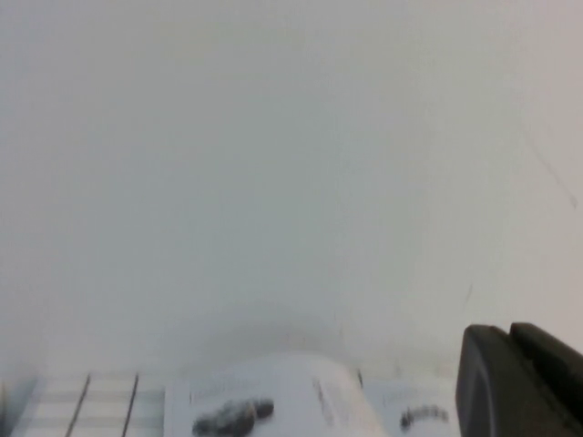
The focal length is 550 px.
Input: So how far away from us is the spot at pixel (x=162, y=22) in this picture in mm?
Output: 494 millimeters.
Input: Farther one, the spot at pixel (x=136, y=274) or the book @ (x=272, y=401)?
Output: The spot at pixel (x=136, y=274).
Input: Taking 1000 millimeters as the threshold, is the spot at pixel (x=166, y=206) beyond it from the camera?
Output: No.
